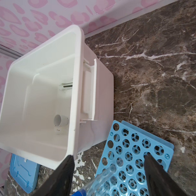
Looking at this frame, should the TCP go left to align with the rack at 135,152? Write 1 for yes and 0 for no. 0
Where does the white cup at 60,120 sit laterally compared with the fingertips? 16.3 centimetres left
Give me the depth of the rack at 135,152. 22.5 centimetres
Along the tool's pointing axis, how far past the tip is the white cup at 60,120? 25.3 centimetres
